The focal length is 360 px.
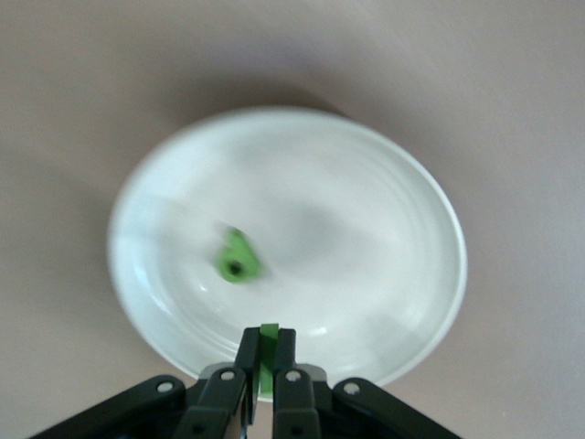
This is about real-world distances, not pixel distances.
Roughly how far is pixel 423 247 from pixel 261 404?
7.17 inches

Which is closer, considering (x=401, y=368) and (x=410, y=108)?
(x=410, y=108)

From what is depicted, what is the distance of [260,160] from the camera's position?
19.0 centimetres

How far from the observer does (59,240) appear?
0.23 m

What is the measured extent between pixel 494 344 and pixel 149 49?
0.28m

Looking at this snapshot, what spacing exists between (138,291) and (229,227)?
0.232 ft

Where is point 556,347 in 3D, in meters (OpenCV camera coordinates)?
(0.182, 0.088, 0.244)

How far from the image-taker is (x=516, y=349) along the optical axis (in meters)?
0.25

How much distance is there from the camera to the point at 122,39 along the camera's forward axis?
172mm

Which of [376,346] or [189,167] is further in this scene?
[376,346]

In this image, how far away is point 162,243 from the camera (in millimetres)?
210

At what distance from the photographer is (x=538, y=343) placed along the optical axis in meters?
0.24

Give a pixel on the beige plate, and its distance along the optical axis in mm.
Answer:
(385, 301), 228 mm

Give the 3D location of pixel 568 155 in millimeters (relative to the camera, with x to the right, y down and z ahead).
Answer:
(145, -35, 186)

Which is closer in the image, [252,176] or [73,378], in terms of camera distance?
[252,176]

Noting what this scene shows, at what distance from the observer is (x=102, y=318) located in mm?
254

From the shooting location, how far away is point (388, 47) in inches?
6.61

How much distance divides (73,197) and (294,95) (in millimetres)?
146
